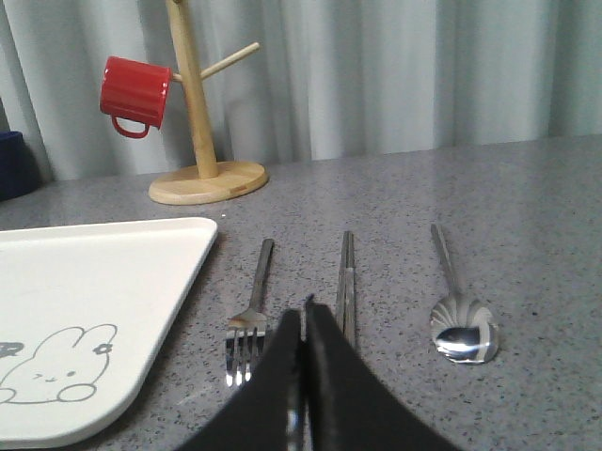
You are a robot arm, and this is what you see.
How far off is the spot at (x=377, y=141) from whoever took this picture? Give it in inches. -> 26.2in
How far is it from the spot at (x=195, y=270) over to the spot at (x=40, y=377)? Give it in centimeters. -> 11.9cm
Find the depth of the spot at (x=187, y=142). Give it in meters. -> 0.679m
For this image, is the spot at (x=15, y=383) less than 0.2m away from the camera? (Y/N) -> N
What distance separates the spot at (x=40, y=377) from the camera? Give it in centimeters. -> 26.8cm
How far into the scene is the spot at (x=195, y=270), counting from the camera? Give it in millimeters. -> 350mm
